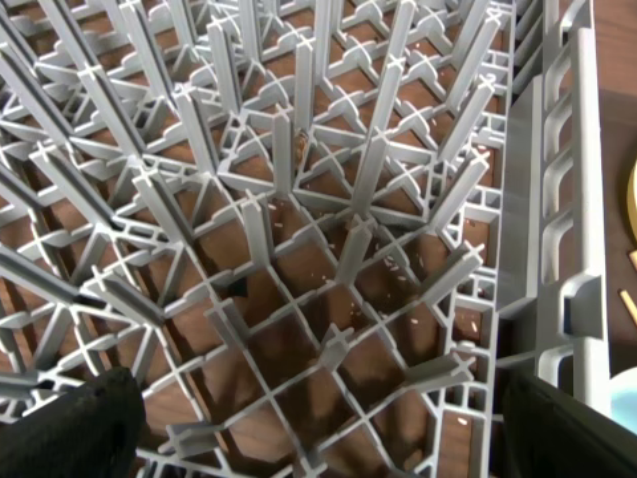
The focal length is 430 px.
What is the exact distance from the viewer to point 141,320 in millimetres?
241

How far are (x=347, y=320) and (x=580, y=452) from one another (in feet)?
0.68

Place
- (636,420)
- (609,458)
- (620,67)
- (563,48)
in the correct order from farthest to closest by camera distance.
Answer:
(620,67) > (563,48) > (636,420) > (609,458)

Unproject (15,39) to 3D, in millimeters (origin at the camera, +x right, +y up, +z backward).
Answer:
(-225, 148, -319)

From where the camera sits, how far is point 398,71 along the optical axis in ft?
0.80

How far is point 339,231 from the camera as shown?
0.30 meters

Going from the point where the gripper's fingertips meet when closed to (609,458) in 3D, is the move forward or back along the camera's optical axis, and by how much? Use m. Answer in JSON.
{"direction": "back", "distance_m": 0.033}

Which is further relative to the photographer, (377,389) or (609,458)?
(377,389)

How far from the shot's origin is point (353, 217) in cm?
29.3

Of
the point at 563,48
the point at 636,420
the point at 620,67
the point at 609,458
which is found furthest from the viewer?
the point at 620,67

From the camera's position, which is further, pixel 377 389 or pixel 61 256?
pixel 61 256

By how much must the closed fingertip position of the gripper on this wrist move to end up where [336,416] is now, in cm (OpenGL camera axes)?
(1.1, -7.0, -15.8)

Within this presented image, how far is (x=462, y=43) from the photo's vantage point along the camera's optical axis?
336 mm

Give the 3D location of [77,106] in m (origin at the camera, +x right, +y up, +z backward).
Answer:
(-0.184, 0.101, -0.329)

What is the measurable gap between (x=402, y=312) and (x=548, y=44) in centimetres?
21.2

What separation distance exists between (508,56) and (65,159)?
0.34 metres

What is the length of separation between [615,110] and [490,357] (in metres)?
0.25

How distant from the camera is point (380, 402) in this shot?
245 mm

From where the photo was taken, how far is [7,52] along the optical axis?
24.1 cm

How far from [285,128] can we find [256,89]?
127mm

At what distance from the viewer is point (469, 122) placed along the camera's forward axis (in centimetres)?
26.9

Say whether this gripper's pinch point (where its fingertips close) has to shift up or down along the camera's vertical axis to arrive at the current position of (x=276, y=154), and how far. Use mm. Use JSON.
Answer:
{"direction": "up", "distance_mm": 83}

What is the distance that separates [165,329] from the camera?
0.26 meters

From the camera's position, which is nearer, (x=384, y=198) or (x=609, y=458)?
(x=609, y=458)

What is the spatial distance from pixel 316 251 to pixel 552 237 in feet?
0.47

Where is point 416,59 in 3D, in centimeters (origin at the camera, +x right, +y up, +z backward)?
(7.9, 14.6, -34.8)

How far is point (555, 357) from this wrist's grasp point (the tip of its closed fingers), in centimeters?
16.3
